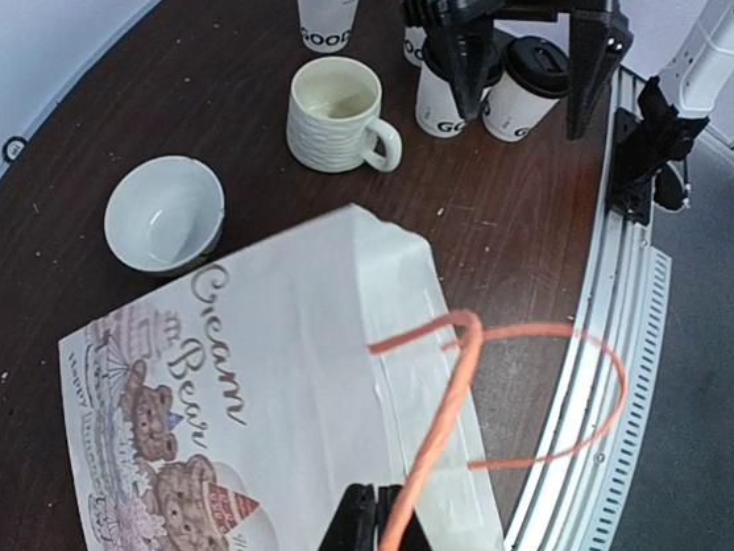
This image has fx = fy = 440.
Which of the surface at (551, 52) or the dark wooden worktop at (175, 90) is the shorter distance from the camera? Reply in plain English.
Weighing the surface at (551, 52) against the dark wooden worktop at (175, 90) for camera distance, the nearer is the surface at (551, 52).
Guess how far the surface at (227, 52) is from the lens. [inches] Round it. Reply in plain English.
The distance between the lens and the surface at (227, 52) is 21 in.
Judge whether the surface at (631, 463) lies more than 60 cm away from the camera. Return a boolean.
False
